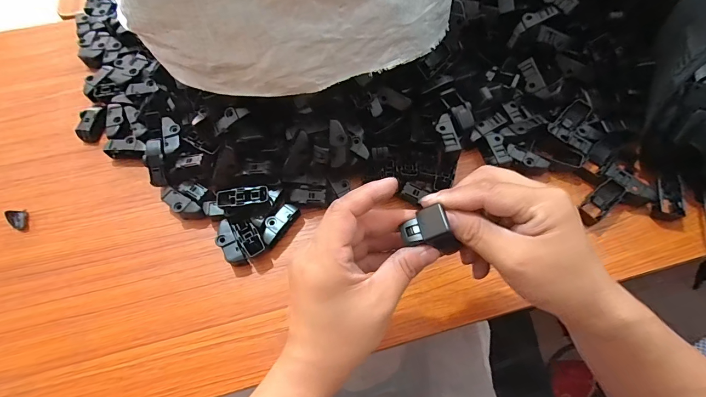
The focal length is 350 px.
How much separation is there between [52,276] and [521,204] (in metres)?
0.412

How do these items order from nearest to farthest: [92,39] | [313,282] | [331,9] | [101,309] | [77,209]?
[313,282]
[331,9]
[101,309]
[77,209]
[92,39]

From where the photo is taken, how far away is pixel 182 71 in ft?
1.030

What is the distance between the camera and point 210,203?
0.336 m

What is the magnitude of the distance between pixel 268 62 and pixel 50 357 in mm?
311

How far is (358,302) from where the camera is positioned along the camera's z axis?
0.196 m

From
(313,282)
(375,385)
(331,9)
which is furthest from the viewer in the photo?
(375,385)

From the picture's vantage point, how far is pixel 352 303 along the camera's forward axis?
0.195 metres

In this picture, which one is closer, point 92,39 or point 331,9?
point 331,9

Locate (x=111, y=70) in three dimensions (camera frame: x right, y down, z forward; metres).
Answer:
(-0.289, -0.153, 0.414)

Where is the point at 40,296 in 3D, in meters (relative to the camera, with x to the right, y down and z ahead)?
(-0.289, 0.091, 0.321)

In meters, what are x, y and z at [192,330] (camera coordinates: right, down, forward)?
(-0.140, 0.115, 0.302)

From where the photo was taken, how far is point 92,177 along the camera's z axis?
0.375 meters

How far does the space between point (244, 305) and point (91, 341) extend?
0.133 metres

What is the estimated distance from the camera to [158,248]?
33.9 cm

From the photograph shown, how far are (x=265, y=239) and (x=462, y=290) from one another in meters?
0.185

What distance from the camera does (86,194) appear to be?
0.365 meters

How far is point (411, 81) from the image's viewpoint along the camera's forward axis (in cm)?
37.6

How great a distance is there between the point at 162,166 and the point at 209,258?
0.102m

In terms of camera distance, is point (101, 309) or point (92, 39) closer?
point (101, 309)

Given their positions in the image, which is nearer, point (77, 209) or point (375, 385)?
point (77, 209)

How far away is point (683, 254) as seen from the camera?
0.334 meters

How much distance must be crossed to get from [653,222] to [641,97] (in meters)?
0.132
